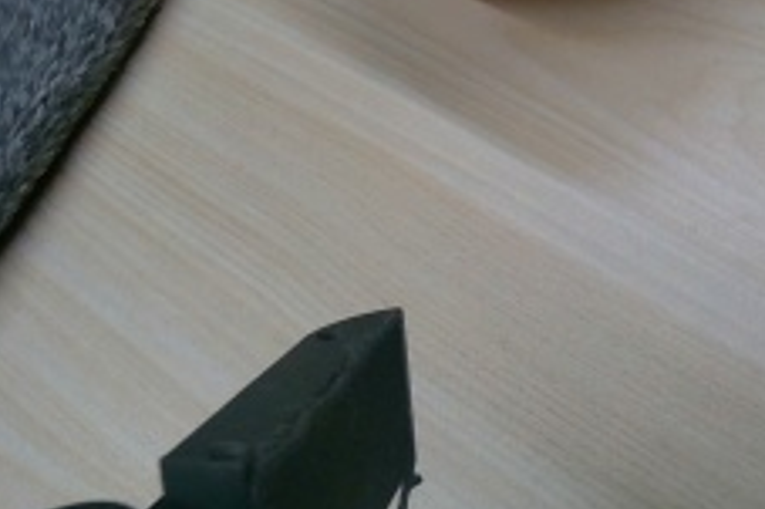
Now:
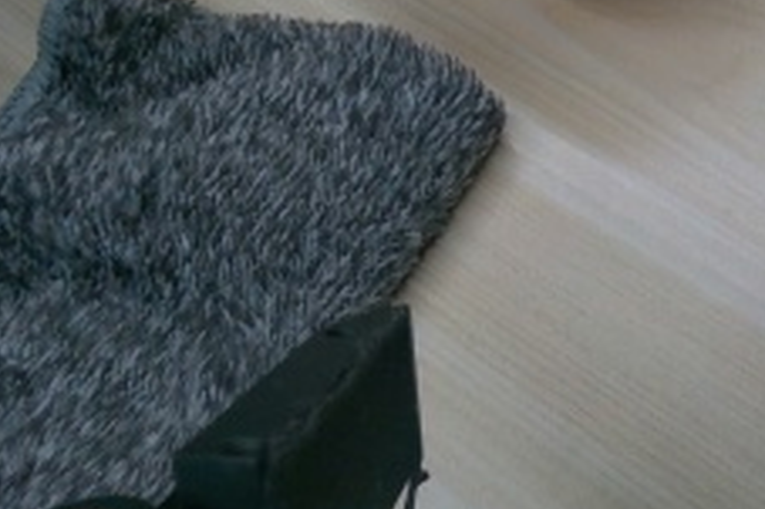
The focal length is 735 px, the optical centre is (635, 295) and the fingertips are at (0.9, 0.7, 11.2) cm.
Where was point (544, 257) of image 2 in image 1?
[508, 285]
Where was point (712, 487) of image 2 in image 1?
out of view
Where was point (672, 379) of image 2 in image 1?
[638, 403]
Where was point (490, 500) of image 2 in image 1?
out of view
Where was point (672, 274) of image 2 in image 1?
[637, 296]
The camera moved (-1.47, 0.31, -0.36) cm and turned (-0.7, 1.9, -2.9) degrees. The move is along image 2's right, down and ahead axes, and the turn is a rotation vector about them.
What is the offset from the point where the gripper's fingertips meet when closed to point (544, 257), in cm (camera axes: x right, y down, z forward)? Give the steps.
In image 1: (508, 285)
Lens distortion: small
With the camera's turn undone = (508, 285) rotated by (0.7, -1.9, 2.9) degrees = (484, 269)
Shift in x = 484 - 544 = -60 px
Pixels from centre = 484 - 635 = -151 px
Depth = (focal length × move right - pixels from centre × move ahead) / shift = (735 × (-1.47) - (-151) × (-0.36)) / (-60) = (-1080.45 - 54.36) / (-60) = -1134.81 / (-60) = 18.9 cm
Right of the camera = (x - centre x) × depth / focal length = (544 - 635) × 18.9 / 735 = -2.3 cm
Down from the camera = (y - centre y) × depth / focal length = (257 - 295) × 18.9 / 735 = -1.0 cm
Offset = (right, down, depth) - fingertips = (-2.3, -1.0, 18.9) - (0.9, 0.7, 11.2) = (-3.2, -1.7, 7.7) cm
Between the fingers? no
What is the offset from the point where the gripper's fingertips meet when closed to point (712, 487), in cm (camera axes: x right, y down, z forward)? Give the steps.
In image 1: out of view, so can't triangulate
Estimated depth ≈ 16.2 cm
Right of the camera = (x - centre x) × depth / focal length = (712 - 635) × 16.2 / 735 = 1.7 cm
Down from the camera = (y - centre y) × depth / focal length = (487 - 295) × 16.2 / 735 = 4.2 cm
Offset = (right, down, depth) - fingertips = (1.7, 4.2, 16.2) - (0.9, 0.7, 11.2) = (0.8, 3.5, 5.0) cm
Between the fingers? no
